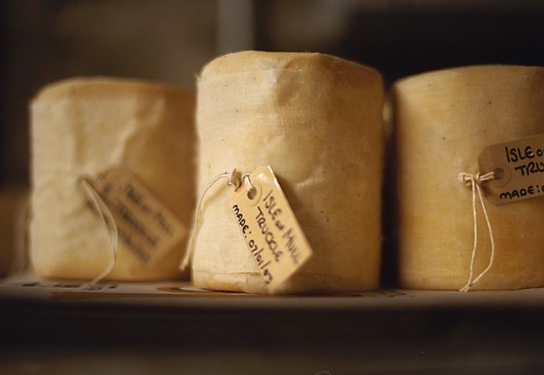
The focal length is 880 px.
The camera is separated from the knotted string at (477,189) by forty-nine centimetres.
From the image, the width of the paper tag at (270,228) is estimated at three centimetres.
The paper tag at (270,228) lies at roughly forty-six centimetres from the camera.
